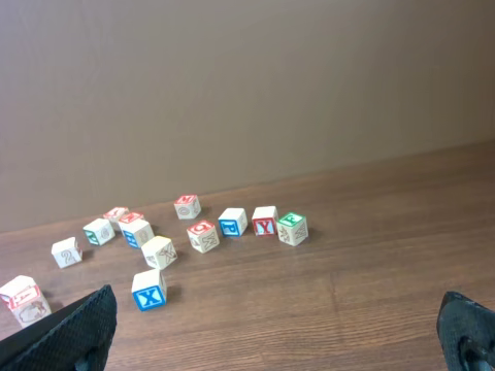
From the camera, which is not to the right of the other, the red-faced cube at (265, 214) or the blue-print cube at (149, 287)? the blue-print cube
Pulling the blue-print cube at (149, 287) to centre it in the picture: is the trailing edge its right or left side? left
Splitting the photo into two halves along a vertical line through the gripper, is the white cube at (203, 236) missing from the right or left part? right
